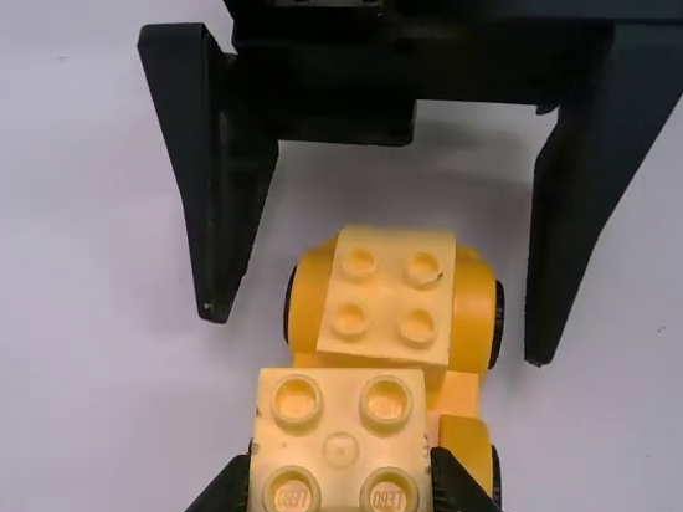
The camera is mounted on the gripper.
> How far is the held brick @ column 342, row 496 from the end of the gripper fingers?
0.4 inches
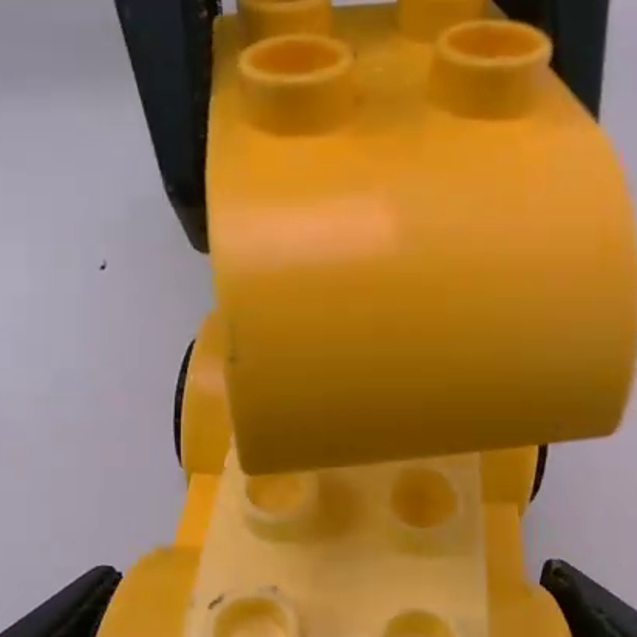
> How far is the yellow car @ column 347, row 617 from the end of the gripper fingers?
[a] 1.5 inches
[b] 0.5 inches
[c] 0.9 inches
a
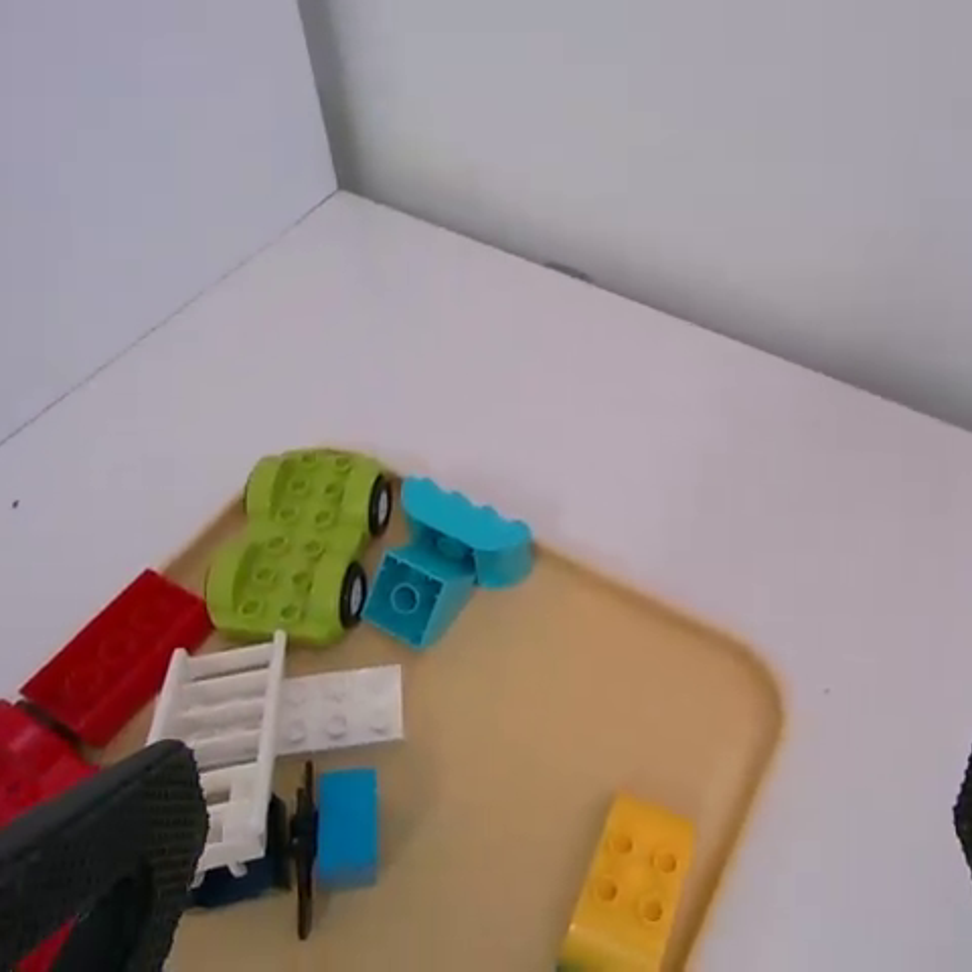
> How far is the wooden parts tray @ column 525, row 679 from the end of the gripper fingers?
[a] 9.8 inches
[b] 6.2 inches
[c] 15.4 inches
a
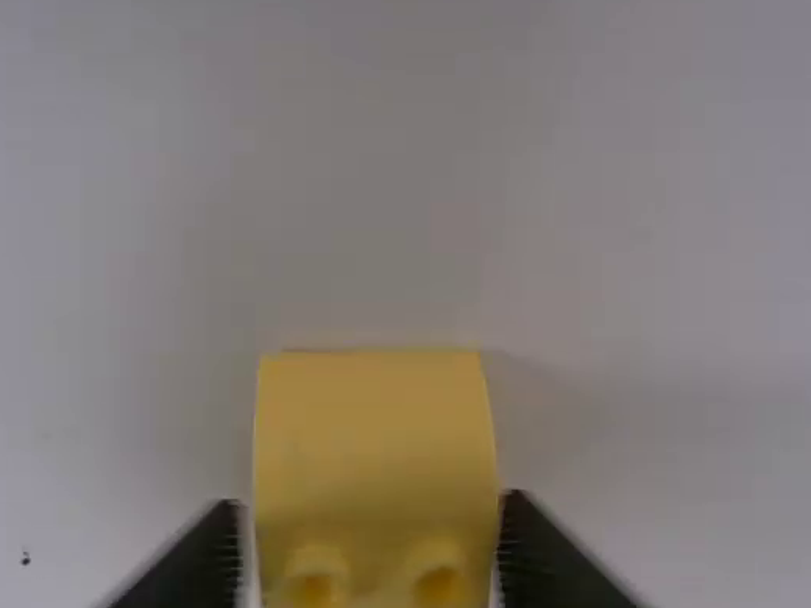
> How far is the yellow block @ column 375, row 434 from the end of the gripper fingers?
1.0 inches
